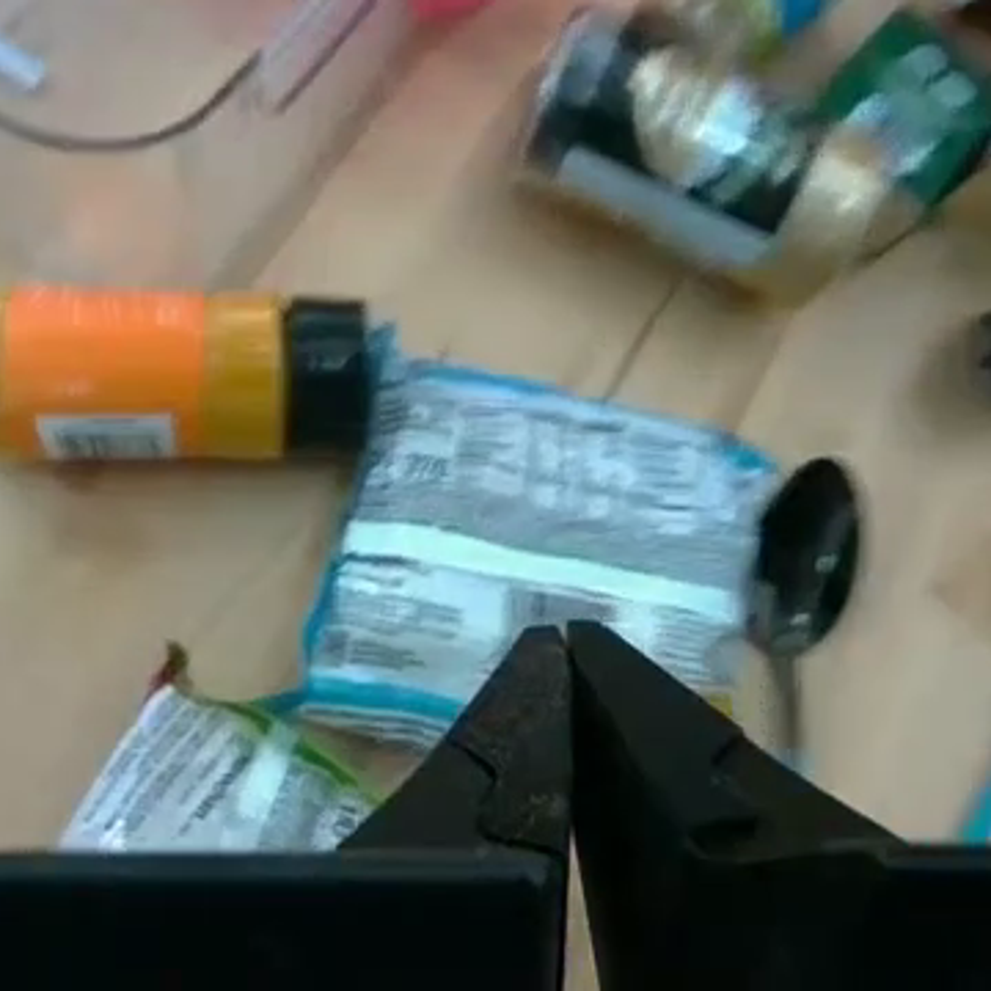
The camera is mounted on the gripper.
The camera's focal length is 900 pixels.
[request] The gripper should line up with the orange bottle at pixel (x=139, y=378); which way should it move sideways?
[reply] Left
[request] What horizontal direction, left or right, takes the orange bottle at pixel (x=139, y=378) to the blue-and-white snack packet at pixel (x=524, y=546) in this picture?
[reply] Right
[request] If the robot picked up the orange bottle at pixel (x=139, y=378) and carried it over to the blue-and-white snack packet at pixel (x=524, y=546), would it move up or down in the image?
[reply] Down
